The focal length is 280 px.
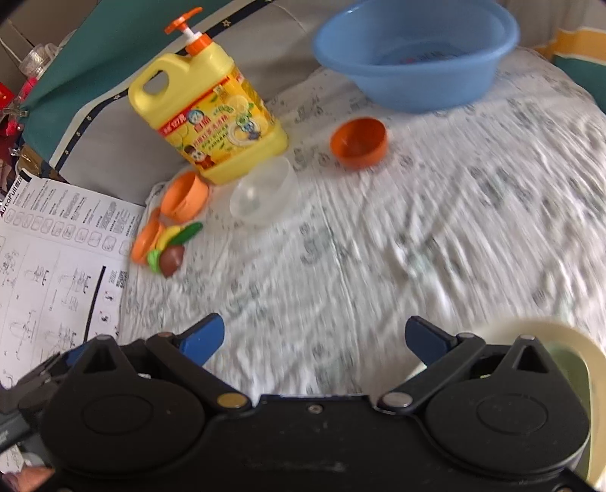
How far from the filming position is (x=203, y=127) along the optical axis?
1.094ft

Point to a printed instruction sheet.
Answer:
(56, 271)

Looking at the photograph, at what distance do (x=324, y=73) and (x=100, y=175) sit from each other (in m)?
0.60

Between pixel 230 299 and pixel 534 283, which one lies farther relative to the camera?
pixel 230 299

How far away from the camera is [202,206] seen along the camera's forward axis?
432 millimetres

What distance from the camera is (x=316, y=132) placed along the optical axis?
36.8 cm

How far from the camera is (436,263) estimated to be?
22.0 cm

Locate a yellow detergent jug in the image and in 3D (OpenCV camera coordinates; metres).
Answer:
(208, 125), at (-0.141, -0.166, 0.333)

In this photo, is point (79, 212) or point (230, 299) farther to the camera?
point (79, 212)

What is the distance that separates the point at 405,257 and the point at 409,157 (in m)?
0.12

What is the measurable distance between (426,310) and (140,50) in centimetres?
62.2

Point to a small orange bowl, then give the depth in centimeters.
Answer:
(358, 144), 31.1 centimeters

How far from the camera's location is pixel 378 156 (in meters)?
0.28

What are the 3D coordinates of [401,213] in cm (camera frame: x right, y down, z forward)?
(8.3, -3.4, 25.9)

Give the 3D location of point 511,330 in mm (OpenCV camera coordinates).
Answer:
(134, 55, 151)

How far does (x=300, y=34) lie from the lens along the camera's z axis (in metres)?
0.37

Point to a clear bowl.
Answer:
(263, 196)

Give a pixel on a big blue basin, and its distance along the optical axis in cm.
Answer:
(417, 56), 34.8 cm

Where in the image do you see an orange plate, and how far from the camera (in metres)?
(146, 239), 0.479 metres

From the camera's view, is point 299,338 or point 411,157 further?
point 411,157

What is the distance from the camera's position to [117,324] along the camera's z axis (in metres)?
0.46

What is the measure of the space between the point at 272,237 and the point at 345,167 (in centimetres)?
11.8

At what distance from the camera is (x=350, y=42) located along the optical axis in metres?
0.34
